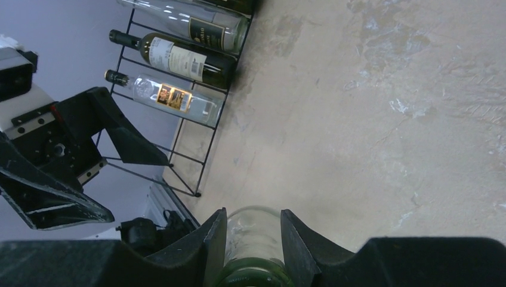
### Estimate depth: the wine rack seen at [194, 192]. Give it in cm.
65.0 centimetres

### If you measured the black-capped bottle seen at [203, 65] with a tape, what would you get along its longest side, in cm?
29.9 centimetres

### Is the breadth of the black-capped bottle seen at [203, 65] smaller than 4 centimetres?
No

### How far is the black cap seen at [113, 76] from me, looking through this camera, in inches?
23.2 inches

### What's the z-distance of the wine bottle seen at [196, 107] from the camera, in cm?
57.3 centimetres

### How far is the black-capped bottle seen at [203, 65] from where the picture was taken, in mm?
547 millimetres

